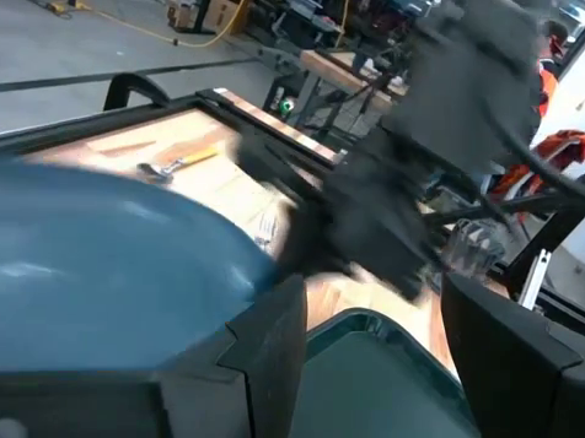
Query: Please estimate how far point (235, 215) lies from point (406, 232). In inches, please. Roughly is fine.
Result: 15
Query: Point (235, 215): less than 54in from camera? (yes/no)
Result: Yes.
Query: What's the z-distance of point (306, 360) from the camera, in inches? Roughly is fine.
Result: 16
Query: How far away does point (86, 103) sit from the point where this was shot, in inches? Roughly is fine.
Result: 97
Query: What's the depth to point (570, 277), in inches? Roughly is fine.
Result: 125
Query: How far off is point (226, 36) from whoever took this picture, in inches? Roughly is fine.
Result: 179
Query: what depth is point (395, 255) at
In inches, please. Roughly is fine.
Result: 9
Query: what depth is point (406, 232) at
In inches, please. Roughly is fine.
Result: 9
